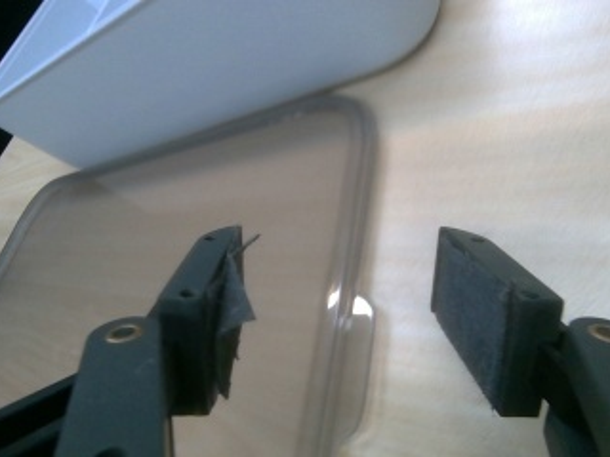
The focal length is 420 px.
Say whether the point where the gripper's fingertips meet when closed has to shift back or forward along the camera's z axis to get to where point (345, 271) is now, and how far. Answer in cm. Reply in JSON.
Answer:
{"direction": "forward", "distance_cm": 4.6}

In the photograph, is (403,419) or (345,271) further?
(345,271)

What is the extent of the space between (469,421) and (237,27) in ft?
0.578

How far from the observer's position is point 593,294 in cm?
10.8

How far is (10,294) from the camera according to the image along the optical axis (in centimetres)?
36.4

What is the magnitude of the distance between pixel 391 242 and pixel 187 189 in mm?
144

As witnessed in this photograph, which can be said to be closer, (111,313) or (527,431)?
(527,431)

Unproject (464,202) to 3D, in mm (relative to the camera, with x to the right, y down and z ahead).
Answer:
(53, -9, 139)

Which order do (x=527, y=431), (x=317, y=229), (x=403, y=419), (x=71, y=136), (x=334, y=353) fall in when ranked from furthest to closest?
(x=71, y=136) > (x=317, y=229) > (x=334, y=353) > (x=403, y=419) > (x=527, y=431)

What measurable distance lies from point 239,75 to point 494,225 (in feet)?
0.486

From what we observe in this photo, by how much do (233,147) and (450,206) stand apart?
0.136 m

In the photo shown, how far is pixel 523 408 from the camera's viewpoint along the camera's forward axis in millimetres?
74

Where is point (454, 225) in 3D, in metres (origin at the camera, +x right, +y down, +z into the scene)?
(0.050, -0.001, 0.138)

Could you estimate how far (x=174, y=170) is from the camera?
0.872 feet

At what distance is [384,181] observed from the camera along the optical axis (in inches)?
6.40

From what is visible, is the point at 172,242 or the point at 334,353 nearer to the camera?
the point at 334,353

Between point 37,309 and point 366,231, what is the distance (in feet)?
0.944

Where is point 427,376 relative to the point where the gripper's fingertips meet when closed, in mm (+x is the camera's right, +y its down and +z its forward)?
(30, 38, 14)

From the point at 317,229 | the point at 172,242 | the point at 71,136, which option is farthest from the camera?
the point at 71,136

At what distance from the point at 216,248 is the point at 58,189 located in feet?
1.219

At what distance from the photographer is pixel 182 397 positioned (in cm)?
7.4

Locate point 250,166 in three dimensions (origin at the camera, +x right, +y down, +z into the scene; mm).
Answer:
(-29, -33, 219)

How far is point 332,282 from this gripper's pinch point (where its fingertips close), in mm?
50

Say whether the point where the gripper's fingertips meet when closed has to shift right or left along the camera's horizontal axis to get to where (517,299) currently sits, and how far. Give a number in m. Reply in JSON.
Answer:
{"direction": "right", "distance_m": 0.027}

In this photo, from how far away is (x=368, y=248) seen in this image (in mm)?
155

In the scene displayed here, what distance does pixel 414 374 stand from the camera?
0.423ft

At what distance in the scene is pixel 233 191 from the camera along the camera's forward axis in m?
0.220
